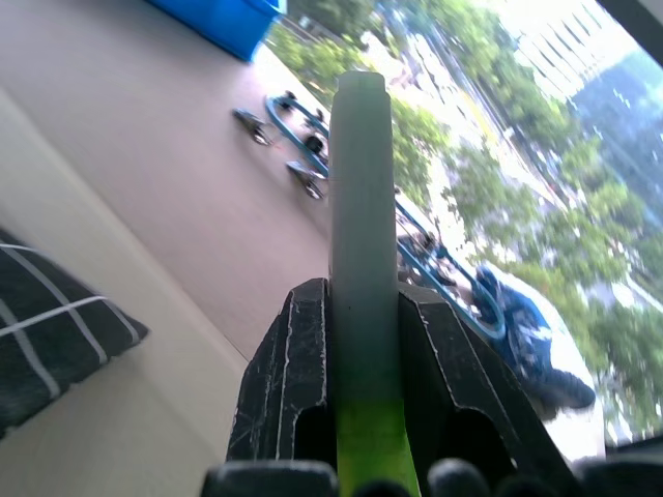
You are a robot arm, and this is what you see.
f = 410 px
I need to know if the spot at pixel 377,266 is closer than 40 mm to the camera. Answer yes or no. no
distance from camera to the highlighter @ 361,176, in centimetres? About 9.5 cm.
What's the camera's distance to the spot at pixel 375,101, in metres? Roughly 0.101 m.
